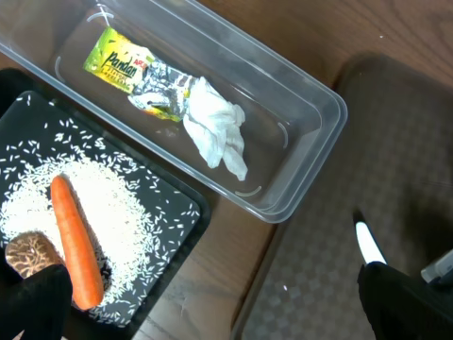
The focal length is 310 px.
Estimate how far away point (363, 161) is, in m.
0.371
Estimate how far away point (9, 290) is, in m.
0.074
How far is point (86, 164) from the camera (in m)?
0.344
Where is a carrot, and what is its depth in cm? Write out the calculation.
Position in the image: (80, 260)
Opposite edges: (62, 176), (91, 307)
Span in the image = sqrt((91 - 62)^2 + (307 - 176)^2) = 134 px
Actual span ≈ 14.1 cm
Distance = focal length * actual span / span in the image = 310 * 14.1 / 134 = 32.6 cm
